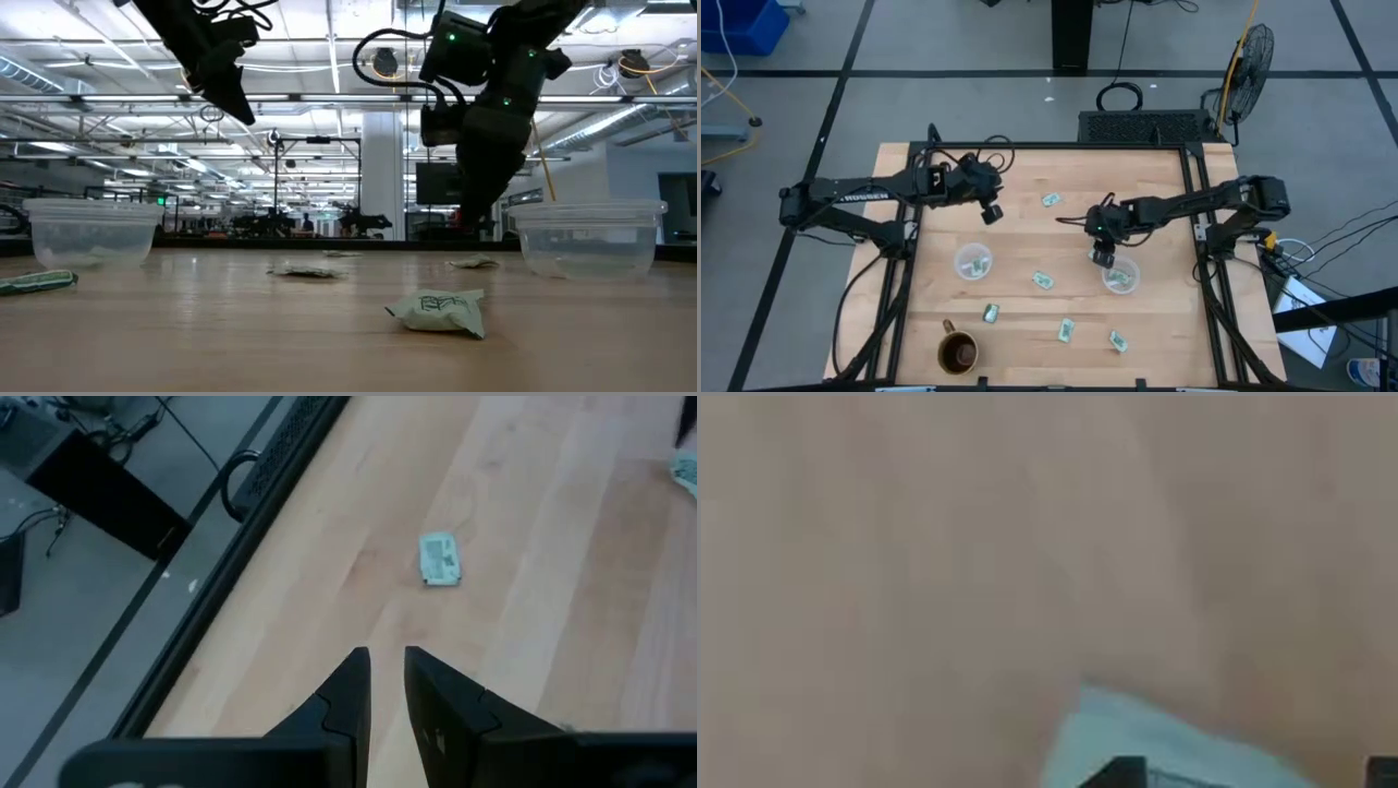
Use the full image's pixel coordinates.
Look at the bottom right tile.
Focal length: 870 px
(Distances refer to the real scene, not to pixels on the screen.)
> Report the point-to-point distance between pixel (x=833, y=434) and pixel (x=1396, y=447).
9.8 centimeters
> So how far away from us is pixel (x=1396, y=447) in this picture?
13.6 centimeters
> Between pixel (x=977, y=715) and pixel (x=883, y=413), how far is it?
5.6 centimeters
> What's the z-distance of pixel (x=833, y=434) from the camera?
16.1 centimeters
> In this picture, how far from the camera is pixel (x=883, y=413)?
15.9 centimeters
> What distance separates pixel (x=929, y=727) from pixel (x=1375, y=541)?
8.3 centimeters
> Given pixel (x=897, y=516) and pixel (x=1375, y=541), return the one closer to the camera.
Pixel (x=1375, y=541)
